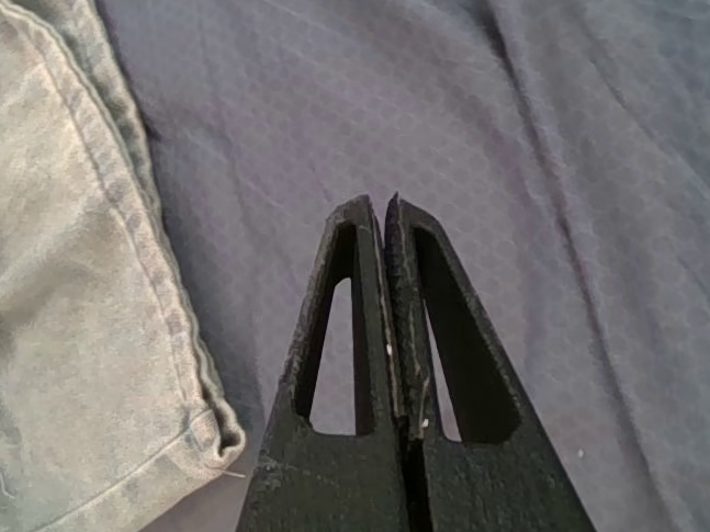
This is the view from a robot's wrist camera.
Q: Depth-wise, the surface at (549, 7) or the surface at (20, 483): which comes first?
A: the surface at (549, 7)
Q: How far from the camera would you say the surface at (159, 161) is? (Unit: cm)
A: 33.5 cm
Q: Please determine how far apart the surface at (20, 483) and the surface at (397, 45) are. (Unit: cm)
A: 29.5 cm
Q: Of the surface at (105, 187) and the surface at (397, 45), which one is farther from the camera?
A: the surface at (105, 187)
Q: For my depth test, please say which of the surface at (623, 410) and the surface at (52, 178) is the farther object.
A: the surface at (52, 178)
Q: Please estimate how far the surface at (105, 187) lies from the surface at (623, 410). (Unit: cm)
A: 24.1 cm
